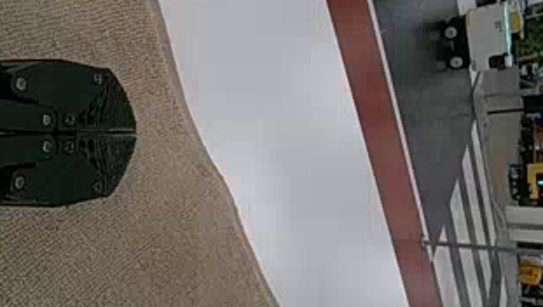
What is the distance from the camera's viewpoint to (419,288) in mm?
3270

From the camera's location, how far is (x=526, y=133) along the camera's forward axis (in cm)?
1111.2

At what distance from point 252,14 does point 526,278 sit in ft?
30.441

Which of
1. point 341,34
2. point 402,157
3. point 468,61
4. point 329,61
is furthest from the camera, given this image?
point 468,61

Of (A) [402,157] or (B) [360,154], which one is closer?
(B) [360,154]

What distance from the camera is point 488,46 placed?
14.462 feet

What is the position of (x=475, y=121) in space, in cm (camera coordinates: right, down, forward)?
(325.5, -51.8, 605.5)

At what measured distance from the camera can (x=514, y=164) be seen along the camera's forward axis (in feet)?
28.029

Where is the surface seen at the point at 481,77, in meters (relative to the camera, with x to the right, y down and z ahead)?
(3.609, -1.312, 6.501)

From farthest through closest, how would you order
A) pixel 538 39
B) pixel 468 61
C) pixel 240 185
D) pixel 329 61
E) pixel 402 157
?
pixel 538 39
pixel 468 61
pixel 402 157
pixel 329 61
pixel 240 185

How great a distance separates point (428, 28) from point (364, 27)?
1.948 metres

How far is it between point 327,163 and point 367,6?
8.725ft

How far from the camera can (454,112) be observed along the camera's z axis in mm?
4954

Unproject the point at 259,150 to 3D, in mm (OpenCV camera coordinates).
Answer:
(-11, -3, 331)

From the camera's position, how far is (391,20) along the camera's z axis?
3.174m

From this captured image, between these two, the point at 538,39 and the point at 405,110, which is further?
the point at 538,39

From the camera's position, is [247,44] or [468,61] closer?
[247,44]

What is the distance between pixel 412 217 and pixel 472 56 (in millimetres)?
2489

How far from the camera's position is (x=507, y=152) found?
8.398 m

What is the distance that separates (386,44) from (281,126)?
2945 mm

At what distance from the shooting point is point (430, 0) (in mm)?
4393

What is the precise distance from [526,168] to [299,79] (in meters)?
9.363

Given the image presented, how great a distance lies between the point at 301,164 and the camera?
0.382 m
